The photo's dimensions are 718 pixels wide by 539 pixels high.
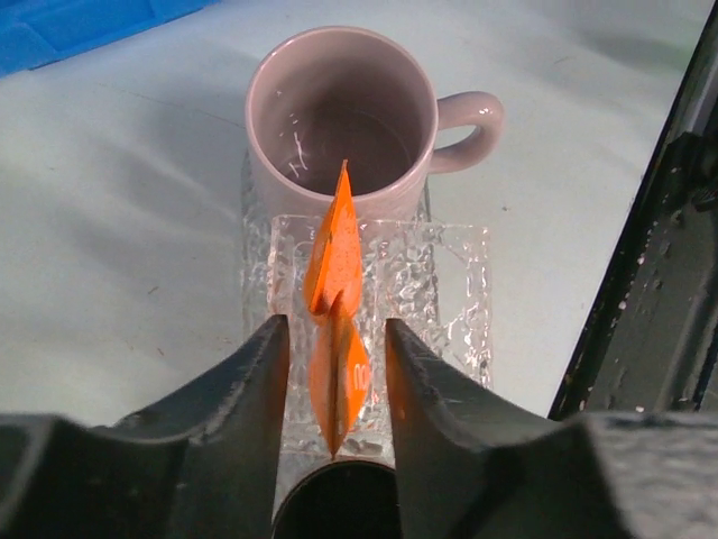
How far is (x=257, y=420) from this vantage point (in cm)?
9.1

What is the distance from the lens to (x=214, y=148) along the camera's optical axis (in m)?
0.312

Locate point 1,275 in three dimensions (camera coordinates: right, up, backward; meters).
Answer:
(-0.220, -0.004, -0.287)

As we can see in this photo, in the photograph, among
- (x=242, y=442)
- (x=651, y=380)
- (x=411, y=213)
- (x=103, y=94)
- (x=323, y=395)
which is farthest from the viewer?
(x=103, y=94)

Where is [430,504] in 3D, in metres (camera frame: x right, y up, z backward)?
(0.011, -0.036, -0.074)

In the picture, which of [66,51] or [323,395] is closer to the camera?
[323,395]

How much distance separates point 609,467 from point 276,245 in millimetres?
191

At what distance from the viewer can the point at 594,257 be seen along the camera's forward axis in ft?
1.012

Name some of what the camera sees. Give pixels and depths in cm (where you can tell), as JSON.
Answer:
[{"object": "pink mug", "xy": [344, 101], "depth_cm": 27.3}, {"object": "clear glass tray", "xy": [434, 282]}]

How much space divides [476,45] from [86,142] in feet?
0.891

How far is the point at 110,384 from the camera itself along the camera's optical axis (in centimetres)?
27.6

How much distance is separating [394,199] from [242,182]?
0.126 metres

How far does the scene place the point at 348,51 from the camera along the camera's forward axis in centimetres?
24.0

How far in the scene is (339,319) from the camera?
134 mm

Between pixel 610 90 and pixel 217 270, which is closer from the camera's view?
pixel 217 270

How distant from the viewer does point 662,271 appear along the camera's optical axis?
305 mm

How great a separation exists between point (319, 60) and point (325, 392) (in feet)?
0.585

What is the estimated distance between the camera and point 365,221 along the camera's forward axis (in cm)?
21.8
